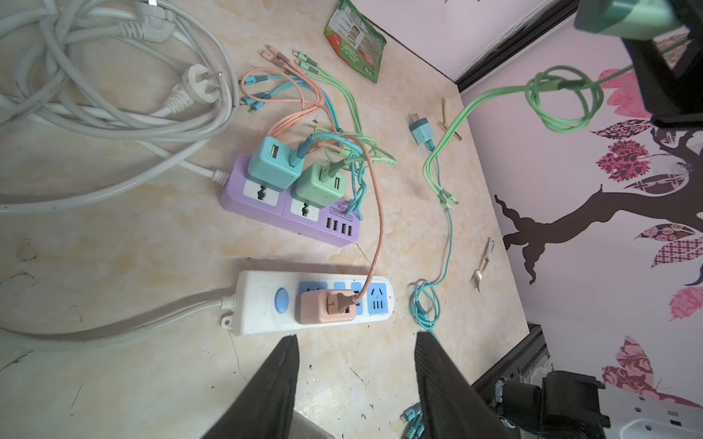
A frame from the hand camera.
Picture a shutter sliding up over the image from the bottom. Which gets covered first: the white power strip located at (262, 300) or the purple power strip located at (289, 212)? the white power strip
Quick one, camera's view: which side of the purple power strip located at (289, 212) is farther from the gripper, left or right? left
